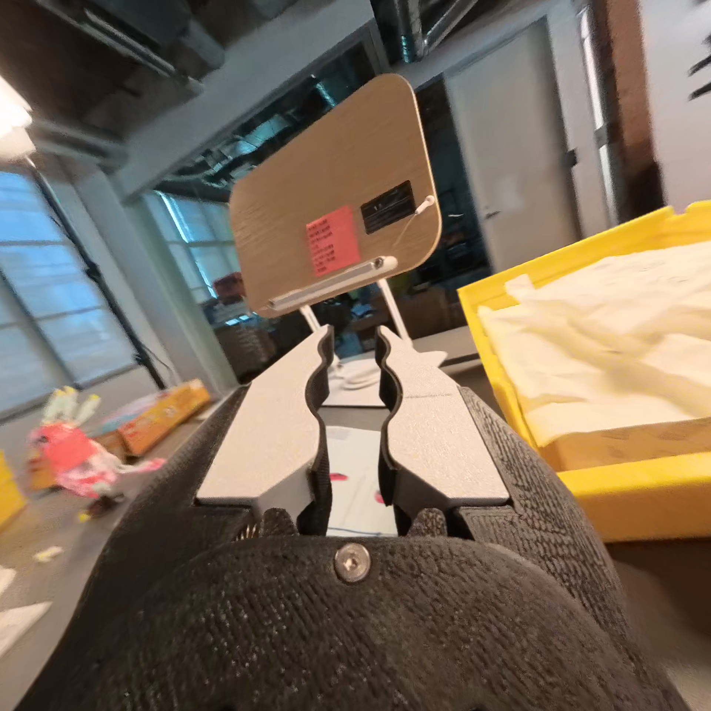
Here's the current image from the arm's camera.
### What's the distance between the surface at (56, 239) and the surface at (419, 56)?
3.81 metres

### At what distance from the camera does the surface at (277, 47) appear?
2.32 metres

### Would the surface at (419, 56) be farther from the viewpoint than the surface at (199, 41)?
yes

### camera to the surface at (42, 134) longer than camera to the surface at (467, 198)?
no

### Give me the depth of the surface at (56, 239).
2.88 metres

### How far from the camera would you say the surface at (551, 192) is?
3.28 metres

